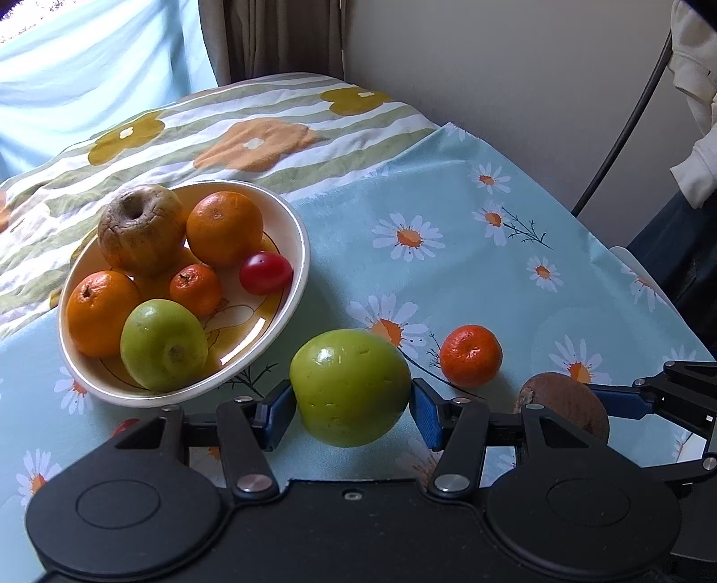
Does the red tomato seen at column 265, row 272 fall short of being as far from the camera as the green apple seen at column 350, row 386? Return JSON. -> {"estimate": "no"}
Does a push to the left in the image carry the wrinkled brown apple seen at column 141, row 231 toward or away from the green apple seen at column 350, row 386? Return JSON. -> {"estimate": "away from"}
Adding atmospheric haze in post, where far objects fade toward gray, which of the green apple seen at column 350, row 386 or the red tomato seen at column 265, row 272 would keep more of its original color? Return JSON. -> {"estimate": "the green apple"}
